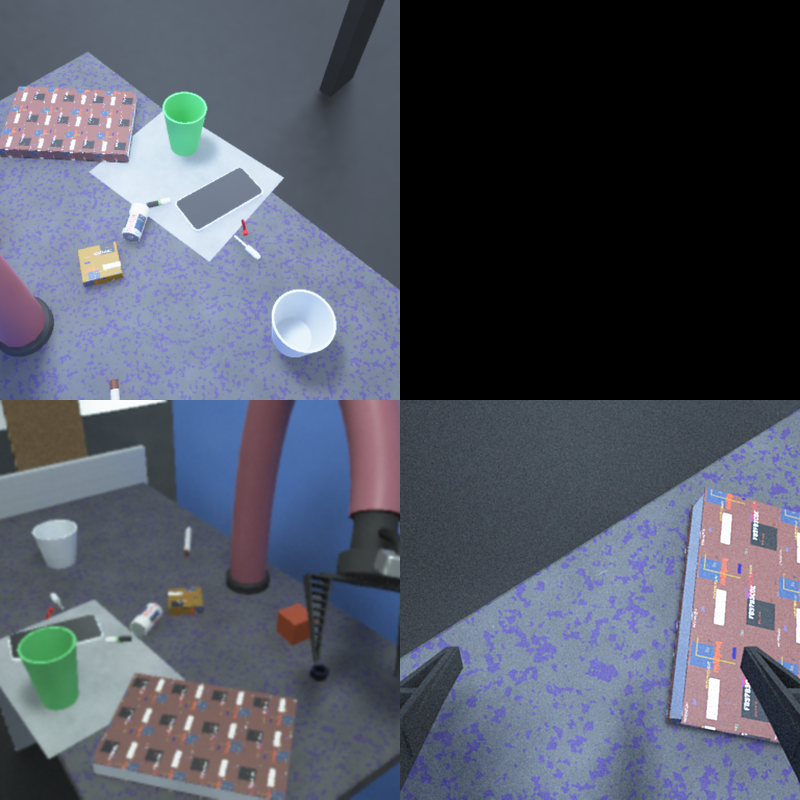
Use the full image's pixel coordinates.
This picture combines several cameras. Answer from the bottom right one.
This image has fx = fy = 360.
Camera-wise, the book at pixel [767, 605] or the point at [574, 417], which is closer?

the book at pixel [767, 605]

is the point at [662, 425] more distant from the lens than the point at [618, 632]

yes

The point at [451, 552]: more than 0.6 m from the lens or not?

yes

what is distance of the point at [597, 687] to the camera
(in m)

0.241 m

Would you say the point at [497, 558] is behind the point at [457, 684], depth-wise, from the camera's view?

yes

